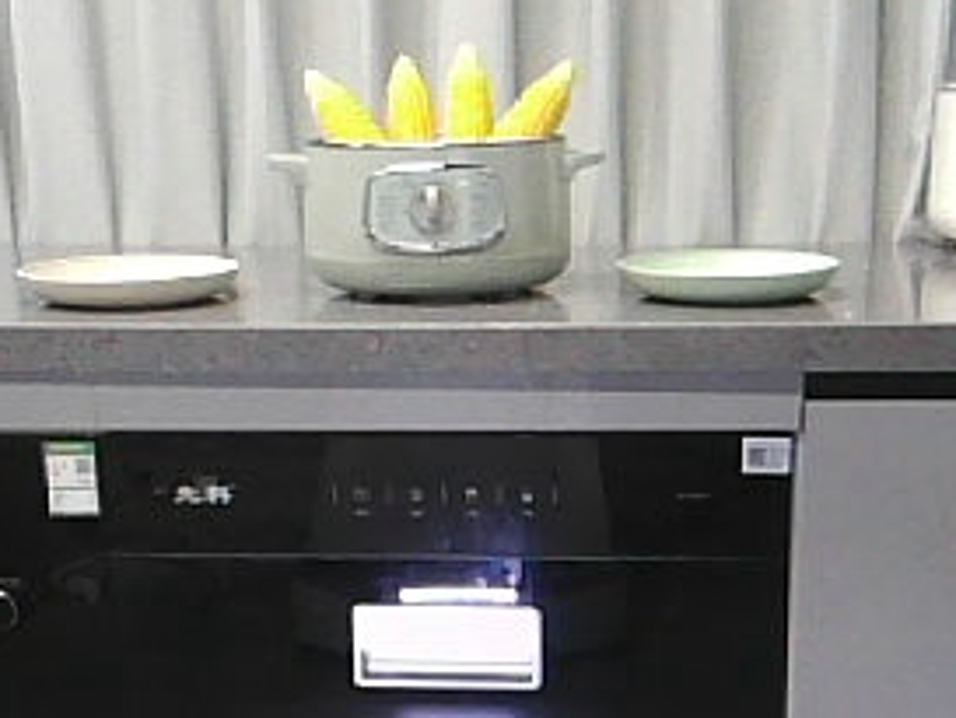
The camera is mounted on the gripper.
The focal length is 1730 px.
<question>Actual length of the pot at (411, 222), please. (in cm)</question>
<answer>~23.6 centimeters</answer>
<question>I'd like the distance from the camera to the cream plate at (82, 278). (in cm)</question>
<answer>~155.4 centimeters</answer>
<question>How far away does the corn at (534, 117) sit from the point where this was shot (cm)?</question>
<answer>~157.6 centimeters</answer>
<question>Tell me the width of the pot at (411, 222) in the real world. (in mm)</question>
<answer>~126 millimeters</answer>
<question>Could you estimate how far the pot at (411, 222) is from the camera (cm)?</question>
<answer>~147.4 centimeters</answer>
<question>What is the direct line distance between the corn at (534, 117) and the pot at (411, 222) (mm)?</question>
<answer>~189 millimeters</answer>
